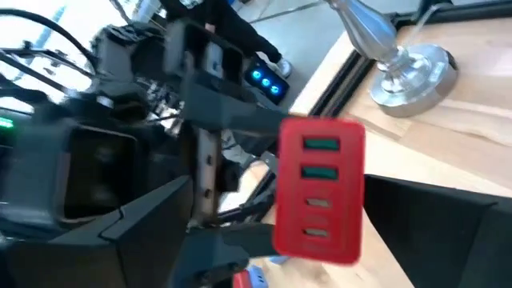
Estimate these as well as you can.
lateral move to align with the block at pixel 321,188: right 0.5in
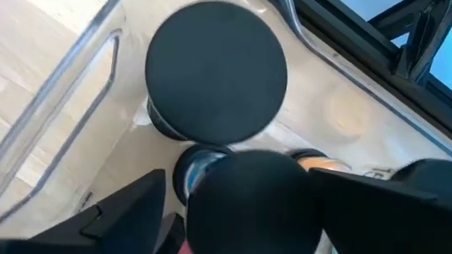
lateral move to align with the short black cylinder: right 0.1in
